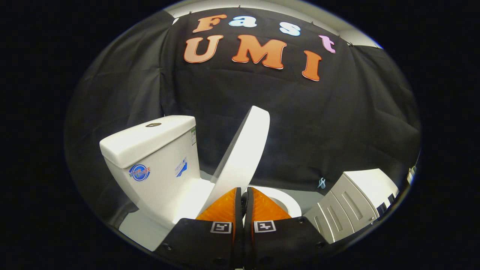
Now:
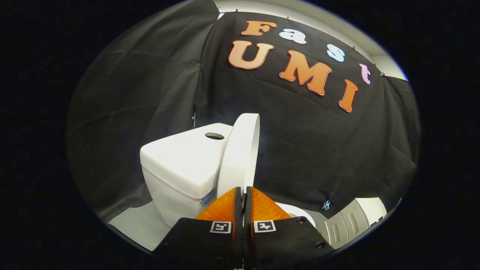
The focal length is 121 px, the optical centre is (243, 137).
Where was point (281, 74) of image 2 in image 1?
[234, 58]
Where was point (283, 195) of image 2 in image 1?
[274, 178]
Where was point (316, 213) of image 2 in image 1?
[312, 193]
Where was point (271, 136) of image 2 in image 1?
[239, 120]
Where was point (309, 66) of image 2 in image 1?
[262, 45]
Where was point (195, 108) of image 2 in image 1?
[163, 109]
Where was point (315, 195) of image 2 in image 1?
[307, 174]
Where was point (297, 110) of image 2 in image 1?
[258, 89]
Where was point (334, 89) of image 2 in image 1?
[294, 62]
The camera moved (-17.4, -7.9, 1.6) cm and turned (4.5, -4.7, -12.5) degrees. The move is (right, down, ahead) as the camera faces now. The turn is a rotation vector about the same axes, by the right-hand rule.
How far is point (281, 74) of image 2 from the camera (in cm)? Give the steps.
Same point in image 1: (234, 58)
Lens distortion: too large to triangulate
Estimated depth ≈ 86.6 cm
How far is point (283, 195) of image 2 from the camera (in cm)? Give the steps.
Same point in image 1: (274, 178)
Lens distortion: too large to triangulate
Estimated depth ≈ 121.3 cm
